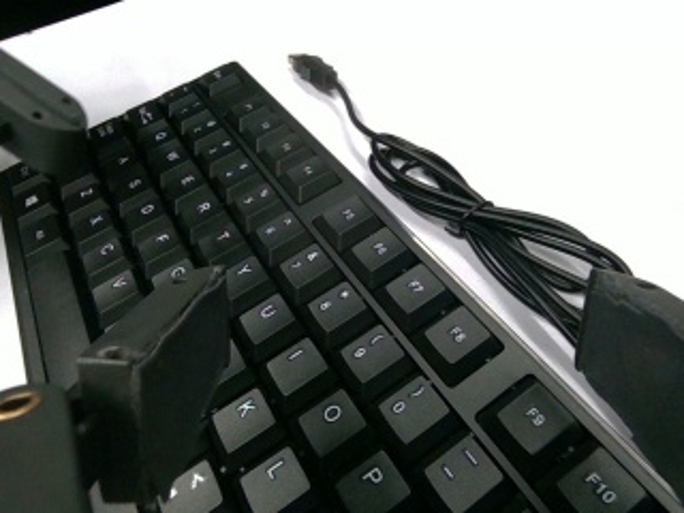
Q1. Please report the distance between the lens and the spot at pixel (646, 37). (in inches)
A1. 9.4

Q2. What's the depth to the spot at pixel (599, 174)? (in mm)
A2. 184

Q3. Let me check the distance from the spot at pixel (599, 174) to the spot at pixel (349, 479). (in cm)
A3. 15.3

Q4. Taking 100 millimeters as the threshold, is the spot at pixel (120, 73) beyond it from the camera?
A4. Yes

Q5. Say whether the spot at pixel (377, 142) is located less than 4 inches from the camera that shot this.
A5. No

